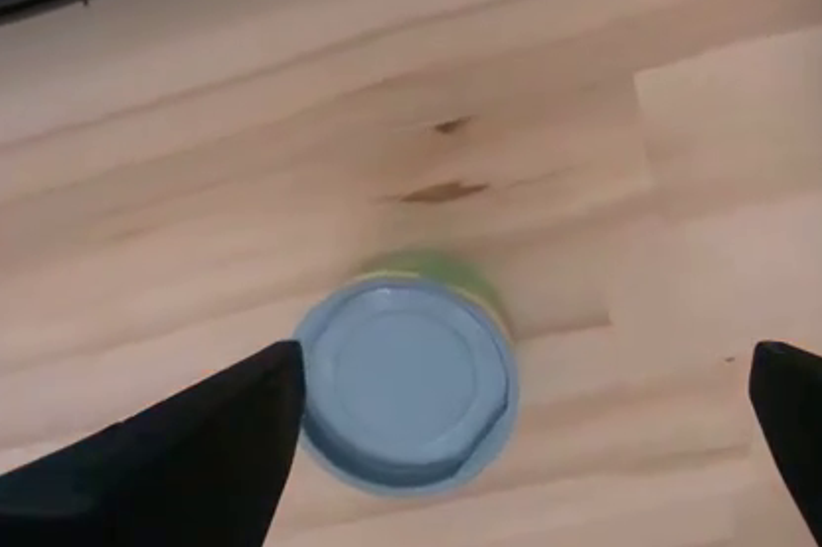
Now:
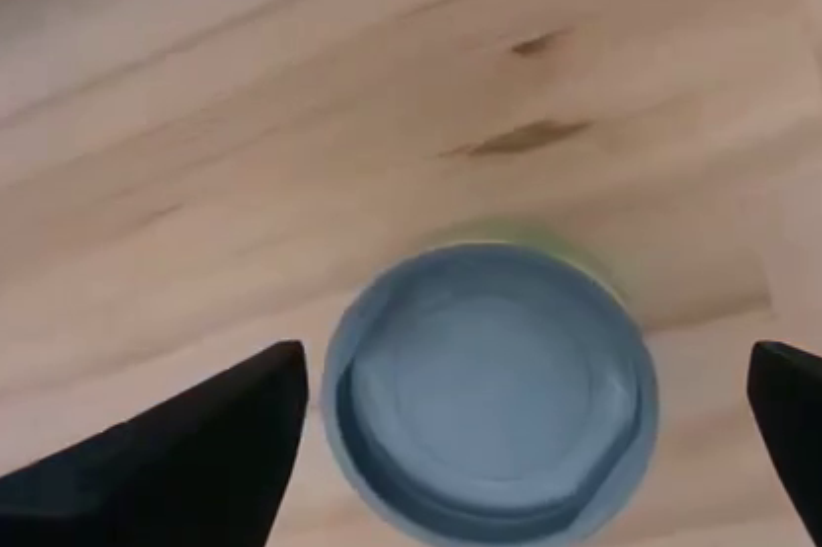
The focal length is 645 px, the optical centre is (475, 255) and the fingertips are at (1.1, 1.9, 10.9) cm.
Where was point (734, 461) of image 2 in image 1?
[575, 434]
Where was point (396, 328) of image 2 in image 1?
[342, 331]
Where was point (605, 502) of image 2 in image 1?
[477, 456]
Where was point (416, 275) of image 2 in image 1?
[352, 297]
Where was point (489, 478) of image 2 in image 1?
[398, 441]
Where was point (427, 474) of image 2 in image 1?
[354, 437]
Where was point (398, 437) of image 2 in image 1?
[334, 410]
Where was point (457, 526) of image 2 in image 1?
[374, 474]
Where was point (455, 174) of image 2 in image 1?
[388, 215]
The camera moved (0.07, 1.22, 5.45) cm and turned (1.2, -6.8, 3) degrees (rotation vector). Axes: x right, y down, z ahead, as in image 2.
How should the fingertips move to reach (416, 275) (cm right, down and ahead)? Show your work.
Same point in image 1: (352, 297)
Lens distortion: small
With the camera's turn undone = (352, 297) rotated by (-1.2, 6.8, -3) degrees = (432, 314)
Disparity in y = 314 - 275 = 39 px
Pixels from centre = 314 - 255 = 59 px
Depth = (focal length * move down - pixels from centre * move ahead) / disparity = (645 * 1.22 - 59 * 5.45) / 39 = (786.9 - 321.55) / 39 = 465.35 / 39 = 11.9 cm
Right of the camera = (x - centre x) * depth / focal length = (416 - 475) * 11.9 / 645 = -1.1 cm
Down from the camera = (y - centre y) * depth / focal length = (275 - 255) * 11.9 / 645 = 0.4 cm
From the fingertips = (right, down, depth) - fingertips = (-1.1, 0.4, 11.9) - (1.1, 1.9, 10.9) = (-2.2, -1.5, 1.0) cm
Between the fingers? maybe
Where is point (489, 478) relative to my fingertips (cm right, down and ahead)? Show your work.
Same point in image 1: (398, 441)
Lens distortion: small
With the camera's turn undone = (398, 441) rotated by (-1.2, 6.8, -3) degrees = (485, 456)
Disparity in y = 456 - 478 = -22 px
Pixels from centre = 456 - 255 = 201 px
Depth = (focal length * move down - pixels from centre * move ahead) / disparity = (645 * 1.22 - 201 * 5.45) / (-22) = (786.9 - 1095.45) / (-22) = -308.55 / (-22) = 14.0 cm
Right of the camera = (x - centre x) * depth / focal length = (489 - 475) * 14.0 / 645 = 0.3 cm
Down from the camera = (y - centre y) * depth / focal length = (478 - 255) * 14.0 / 645 = 4.8 cm
From the fingertips = (right, down, depth) - fingertips = (0.3, 4.8, 14.0) - (1.1, 1.9, 10.9) = (-0.8, 2.9, 3.1) cm
Between the fingers? no
